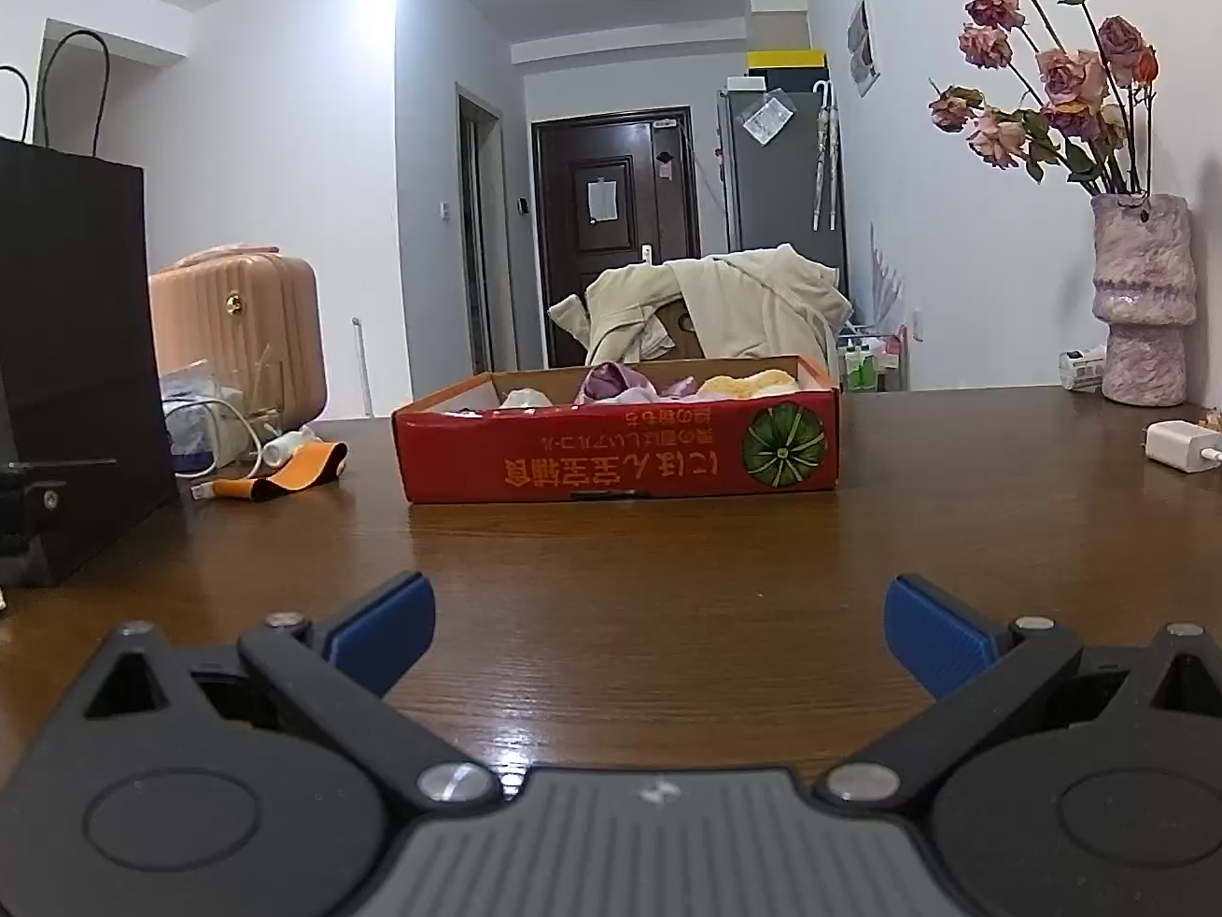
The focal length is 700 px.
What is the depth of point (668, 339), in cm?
137.0
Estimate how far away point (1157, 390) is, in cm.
63.7
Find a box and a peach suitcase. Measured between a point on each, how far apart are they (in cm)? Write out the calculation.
Box: at (735, 447), depth ≈ 47.2 cm
Peach suitcase: at (237, 308), depth ≈ 70.3 cm
Difference in the image plane ≈ 57.1 cm
Depth difference = 70.3 - 47.2 = 23.1 cm
Total distance = √(difference in the image plane² + depth difference²) = √(57.1² + 23.1²) = 61.6 cm
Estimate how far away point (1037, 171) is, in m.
0.704
